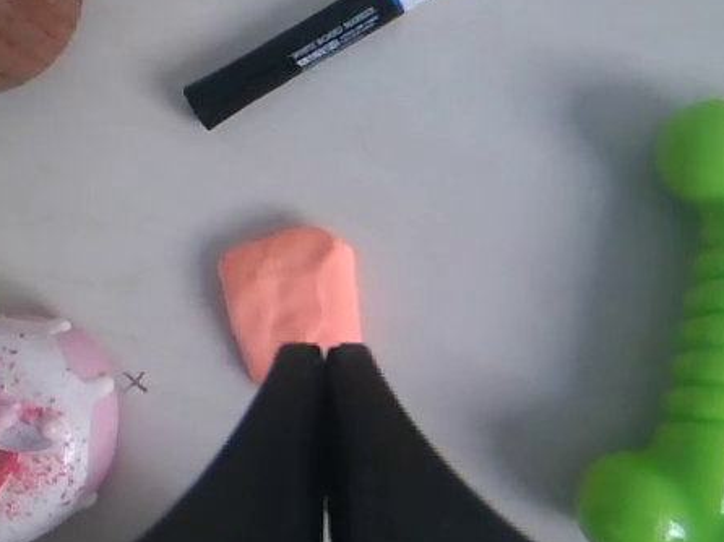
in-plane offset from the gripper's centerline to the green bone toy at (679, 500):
right by 10 centimeters, then down by 8 centimeters
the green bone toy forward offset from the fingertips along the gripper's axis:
7 centimeters
